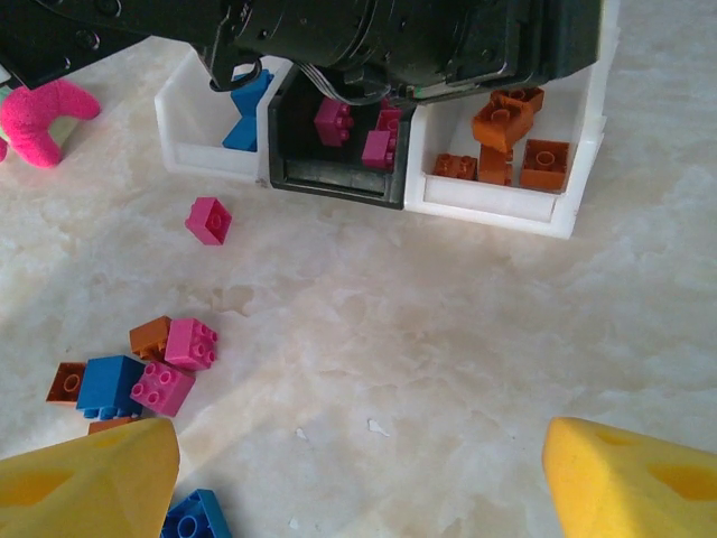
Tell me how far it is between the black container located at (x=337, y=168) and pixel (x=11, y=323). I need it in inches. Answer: ~13.5 in
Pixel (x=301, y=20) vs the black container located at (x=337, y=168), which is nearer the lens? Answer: Pixel (x=301, y=20)
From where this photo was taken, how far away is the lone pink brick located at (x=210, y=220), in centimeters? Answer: ~38.4 cm
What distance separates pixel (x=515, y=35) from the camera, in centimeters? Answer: ~19.3 cm
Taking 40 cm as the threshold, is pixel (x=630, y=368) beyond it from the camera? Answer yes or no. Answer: No
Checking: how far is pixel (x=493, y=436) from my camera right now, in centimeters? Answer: ~27.7 cm
